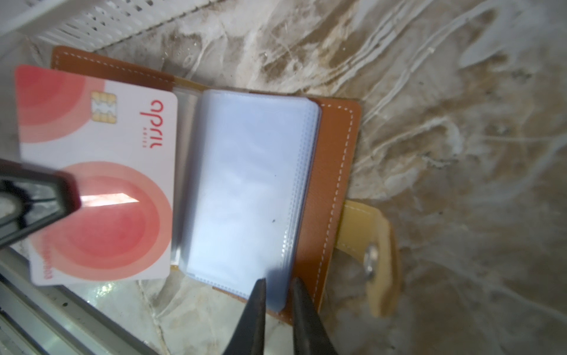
**Question:** Is the card holder at (255,136) farther than 3.6 cm from the gripper's fingertips by straight-line distance?
**Answer:** yep

**Question:** camera frame: the location of the white slotted basket at (85,25) relative to the card holder at (255,136), as left/right, up/down, forward/back distances?
**Answer:** left 10.4 cm / up 6.6 cm / forward 2.2 cm

